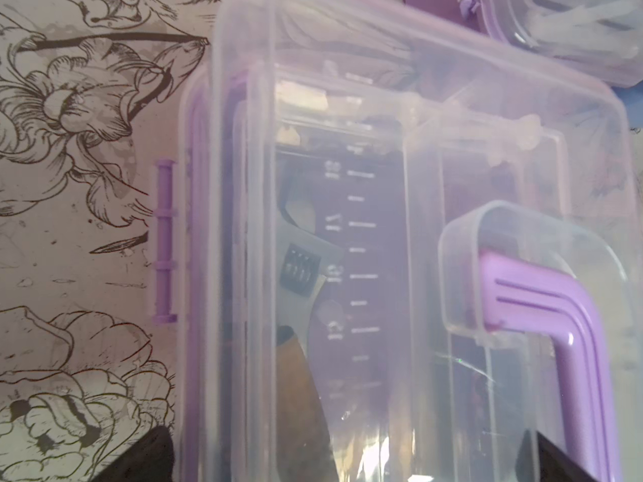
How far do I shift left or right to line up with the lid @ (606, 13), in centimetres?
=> right 13.7
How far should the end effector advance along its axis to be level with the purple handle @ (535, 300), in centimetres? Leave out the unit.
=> 2.4
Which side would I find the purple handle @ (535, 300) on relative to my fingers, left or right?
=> right
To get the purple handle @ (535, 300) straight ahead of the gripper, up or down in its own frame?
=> up
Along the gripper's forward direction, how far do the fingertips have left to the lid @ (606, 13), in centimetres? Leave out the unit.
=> 15.1
